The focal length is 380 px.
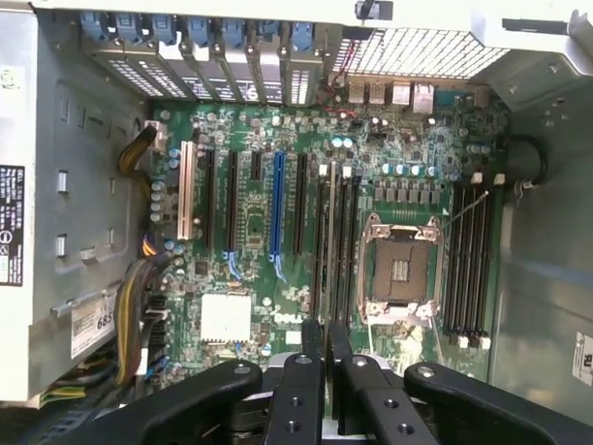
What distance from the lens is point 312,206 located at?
34.4 centimetres

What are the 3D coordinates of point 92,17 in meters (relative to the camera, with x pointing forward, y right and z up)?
(0.212, -0.115, 0.116)

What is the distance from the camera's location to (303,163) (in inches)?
13.23

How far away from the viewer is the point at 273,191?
1.097 feet

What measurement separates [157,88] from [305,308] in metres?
0.225

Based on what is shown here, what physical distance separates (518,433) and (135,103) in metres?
0.328

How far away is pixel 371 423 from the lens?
0.080 meters

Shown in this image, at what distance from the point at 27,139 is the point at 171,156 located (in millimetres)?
142

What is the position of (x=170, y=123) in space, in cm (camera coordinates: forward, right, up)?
(33.7, -11.2, 8.8)

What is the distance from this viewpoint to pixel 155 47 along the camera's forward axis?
0.753ft

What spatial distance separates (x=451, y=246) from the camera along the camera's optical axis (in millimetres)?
349

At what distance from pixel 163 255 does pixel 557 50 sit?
28.5cm

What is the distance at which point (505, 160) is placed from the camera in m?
0.348

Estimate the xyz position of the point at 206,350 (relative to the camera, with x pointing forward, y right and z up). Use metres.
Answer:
(0.346, -0.082, -0.117)

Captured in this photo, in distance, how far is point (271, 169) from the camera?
34.2 cm

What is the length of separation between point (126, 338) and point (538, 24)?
323mm

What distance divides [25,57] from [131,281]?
0.146 m

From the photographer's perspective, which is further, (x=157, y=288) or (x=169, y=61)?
(x=157, y=288)

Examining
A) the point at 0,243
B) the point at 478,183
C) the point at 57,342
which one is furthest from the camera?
the point at 478,183

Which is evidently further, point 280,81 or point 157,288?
point 157,288

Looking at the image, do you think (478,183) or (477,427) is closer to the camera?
(477,427)

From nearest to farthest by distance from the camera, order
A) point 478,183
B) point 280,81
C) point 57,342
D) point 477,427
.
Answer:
1. point 477,427
2. point 57,342
3. point 280,81
4. point 478,183

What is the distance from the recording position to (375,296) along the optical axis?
0.348 m
